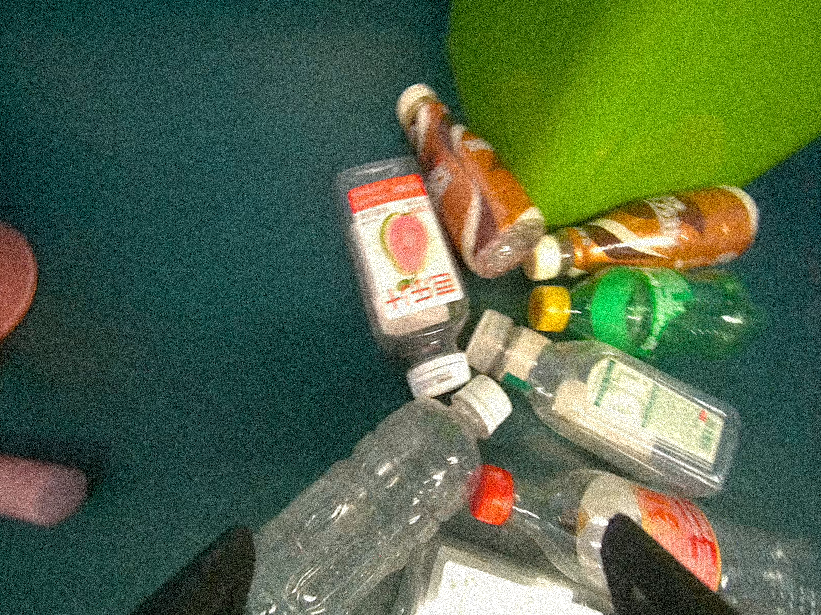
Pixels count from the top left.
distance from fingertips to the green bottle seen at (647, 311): 0.20 m
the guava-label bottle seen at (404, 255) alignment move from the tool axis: 0.01 m to the left and 0.03 m up
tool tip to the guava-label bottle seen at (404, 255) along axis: 0.16 m
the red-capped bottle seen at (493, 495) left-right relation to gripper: right
